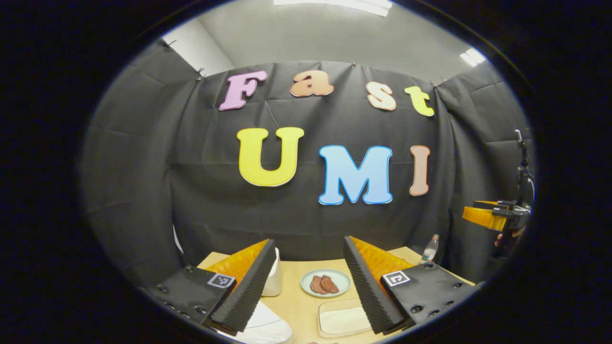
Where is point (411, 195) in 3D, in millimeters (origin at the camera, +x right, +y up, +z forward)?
(598, -130, 715)

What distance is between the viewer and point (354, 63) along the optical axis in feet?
2.335

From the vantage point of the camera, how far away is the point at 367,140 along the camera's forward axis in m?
0.700

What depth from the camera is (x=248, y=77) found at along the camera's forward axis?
728 mm

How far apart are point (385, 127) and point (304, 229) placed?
2.411 feet

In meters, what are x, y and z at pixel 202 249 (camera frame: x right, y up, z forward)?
(-0.668, -0.543, 0.705)

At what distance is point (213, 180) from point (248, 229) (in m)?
0.347

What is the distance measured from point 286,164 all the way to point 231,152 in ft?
0.980

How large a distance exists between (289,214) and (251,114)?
2.043 ft

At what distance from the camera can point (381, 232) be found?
0.725 m

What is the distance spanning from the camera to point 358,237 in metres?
0.722

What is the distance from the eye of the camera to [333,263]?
69.0cm

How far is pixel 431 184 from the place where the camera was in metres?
0.695

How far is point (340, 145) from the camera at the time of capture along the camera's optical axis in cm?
70.4

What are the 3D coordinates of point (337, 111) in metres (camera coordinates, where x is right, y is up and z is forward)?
(0.161, 0.374, 0.706)

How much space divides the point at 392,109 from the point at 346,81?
321 millimetres

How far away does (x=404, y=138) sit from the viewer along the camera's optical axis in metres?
0.692

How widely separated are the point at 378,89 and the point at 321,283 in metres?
1.175
